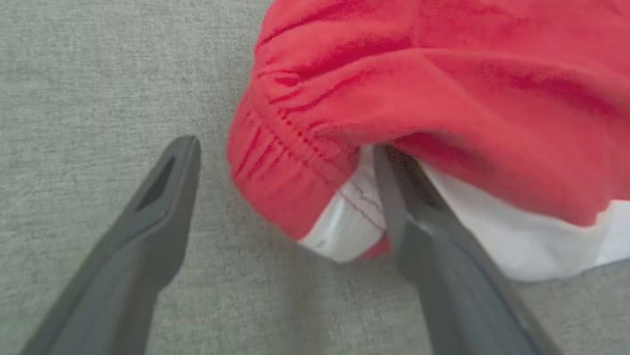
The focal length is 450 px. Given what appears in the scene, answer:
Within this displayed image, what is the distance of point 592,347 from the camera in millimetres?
165

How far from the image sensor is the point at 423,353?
0.469 ft

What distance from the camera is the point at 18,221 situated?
0.391 feet

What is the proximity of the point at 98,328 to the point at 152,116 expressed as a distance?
0.317 ft

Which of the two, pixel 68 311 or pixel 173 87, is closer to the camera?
pixel 68 311

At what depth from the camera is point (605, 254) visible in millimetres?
180

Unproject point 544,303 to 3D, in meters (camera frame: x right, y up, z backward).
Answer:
(0.080, -0.044, -0.164)

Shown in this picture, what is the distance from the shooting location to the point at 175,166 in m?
0.093

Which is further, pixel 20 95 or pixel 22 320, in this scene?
pixel 20 95

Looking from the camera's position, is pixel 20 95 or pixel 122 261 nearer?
pixel 122 261

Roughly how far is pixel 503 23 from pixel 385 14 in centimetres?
4.6

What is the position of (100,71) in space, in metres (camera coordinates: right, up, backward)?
(-0.077, 0.038, -0.149)

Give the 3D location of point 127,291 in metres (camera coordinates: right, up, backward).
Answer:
(-0.030, -0.018, -0.070)

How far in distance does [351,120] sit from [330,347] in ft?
0.241

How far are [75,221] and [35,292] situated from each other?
2.1 cm

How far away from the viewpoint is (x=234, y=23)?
0.179 m

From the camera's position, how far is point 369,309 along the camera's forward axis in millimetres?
143

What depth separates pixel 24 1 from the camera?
155mm

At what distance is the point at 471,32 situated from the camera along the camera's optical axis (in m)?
0.128

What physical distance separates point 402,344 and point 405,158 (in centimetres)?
7.1

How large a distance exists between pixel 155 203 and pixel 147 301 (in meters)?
0.019

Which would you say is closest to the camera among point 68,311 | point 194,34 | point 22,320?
point 68,311

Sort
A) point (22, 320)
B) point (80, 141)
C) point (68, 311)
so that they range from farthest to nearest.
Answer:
point (80, 141)
point (22, 320)
point (68, 311)
